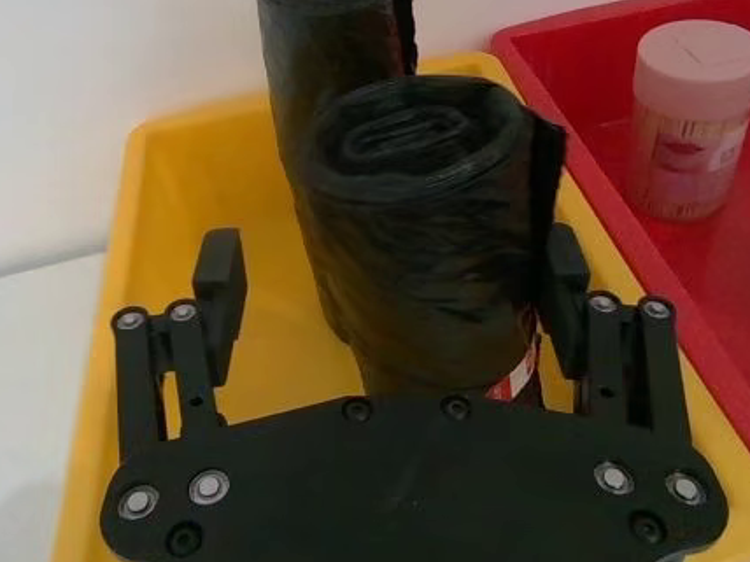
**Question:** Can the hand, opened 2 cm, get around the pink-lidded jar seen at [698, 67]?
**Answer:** No

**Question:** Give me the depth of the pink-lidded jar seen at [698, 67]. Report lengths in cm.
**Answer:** 29.2 cm

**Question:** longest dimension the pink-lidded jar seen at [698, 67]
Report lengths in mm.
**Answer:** 95 mm

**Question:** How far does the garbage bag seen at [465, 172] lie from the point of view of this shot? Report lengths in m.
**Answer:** 0.131 m

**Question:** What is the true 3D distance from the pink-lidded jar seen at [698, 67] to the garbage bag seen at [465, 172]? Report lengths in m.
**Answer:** 0.207 m

